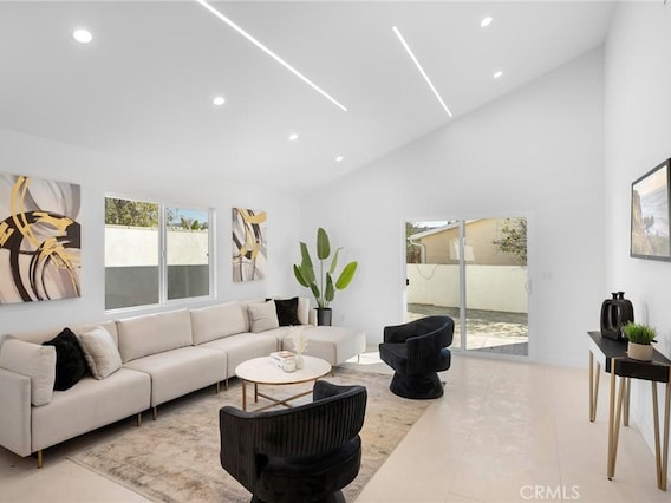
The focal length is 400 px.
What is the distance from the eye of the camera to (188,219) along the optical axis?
509 centimetres

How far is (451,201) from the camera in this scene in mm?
6003

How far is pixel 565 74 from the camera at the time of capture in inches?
209

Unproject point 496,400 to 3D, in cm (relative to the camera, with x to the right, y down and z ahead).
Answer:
(161, 150, 407)

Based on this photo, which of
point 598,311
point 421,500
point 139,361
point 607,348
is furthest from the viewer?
point 598,311

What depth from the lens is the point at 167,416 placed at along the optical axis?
11.9 feet

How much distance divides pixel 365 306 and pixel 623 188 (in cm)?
380

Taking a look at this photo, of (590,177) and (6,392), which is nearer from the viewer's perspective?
(6,392)

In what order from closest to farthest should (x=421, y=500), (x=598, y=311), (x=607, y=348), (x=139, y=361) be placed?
1. (x=421, y=500)
2. (x=607, y=348)
3. (x=139, y=361)
4. (x=598, y=311)

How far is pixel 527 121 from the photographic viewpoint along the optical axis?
18.2 feet

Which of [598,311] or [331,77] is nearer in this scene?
[331,77]

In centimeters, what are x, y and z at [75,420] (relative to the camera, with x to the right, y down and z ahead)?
(-193, 125, 289)

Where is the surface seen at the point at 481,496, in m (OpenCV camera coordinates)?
(0.89, 1.50, 2.47)

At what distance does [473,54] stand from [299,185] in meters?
3.28

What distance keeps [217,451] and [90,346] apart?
1409mm

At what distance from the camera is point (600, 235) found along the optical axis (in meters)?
5.17

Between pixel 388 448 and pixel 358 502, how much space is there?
2.35 feet

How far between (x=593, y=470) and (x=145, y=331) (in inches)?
155

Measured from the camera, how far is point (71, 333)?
3.29m

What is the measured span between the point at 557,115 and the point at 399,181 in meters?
2.25

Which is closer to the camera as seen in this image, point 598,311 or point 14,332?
point 14,332

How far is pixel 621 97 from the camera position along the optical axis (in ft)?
13.5

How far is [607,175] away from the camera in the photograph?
4933 millimetres
